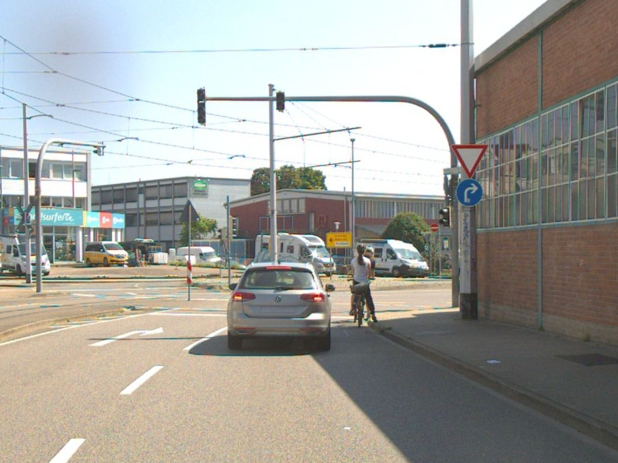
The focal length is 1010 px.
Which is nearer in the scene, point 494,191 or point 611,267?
point 611,267

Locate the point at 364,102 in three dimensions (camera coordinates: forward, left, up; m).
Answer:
(32.12, -1.74, 3.89)

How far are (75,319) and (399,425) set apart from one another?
17508 mm

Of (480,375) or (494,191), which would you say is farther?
(494,191)

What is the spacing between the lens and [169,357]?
15806 millimetres

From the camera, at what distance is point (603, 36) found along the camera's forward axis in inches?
631

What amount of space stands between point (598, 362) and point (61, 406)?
705cm

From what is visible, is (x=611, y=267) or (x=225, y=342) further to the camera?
(x=225, y=342)

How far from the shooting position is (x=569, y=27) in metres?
17.7

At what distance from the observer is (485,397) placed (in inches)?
452

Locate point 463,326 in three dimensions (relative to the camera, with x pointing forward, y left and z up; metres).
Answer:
(20.85, -3.16, -1.86)

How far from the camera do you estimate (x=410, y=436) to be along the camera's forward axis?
8.96m

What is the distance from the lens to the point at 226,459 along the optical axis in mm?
7754

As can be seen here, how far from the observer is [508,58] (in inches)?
844

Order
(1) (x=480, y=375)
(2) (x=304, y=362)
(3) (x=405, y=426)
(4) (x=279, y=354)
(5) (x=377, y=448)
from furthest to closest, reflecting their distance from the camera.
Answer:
1. (4) (x=279, y=354)
2. (2) (x=304, y=362)
3. (1) (x=480, y=375)
4. (3) (x=405, y=426)
5. (5) (x=377, y=448)

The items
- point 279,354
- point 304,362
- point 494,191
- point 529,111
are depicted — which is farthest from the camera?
point 494,191

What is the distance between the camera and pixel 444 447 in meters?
8.42

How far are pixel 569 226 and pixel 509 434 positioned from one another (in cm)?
905

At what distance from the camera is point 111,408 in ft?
33.9

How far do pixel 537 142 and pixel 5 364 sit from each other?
1039 cm

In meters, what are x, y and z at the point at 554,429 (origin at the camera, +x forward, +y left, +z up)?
(9.38, -2.26, -1.74)

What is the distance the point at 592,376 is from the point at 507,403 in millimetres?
1709

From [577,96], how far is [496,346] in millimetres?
4186
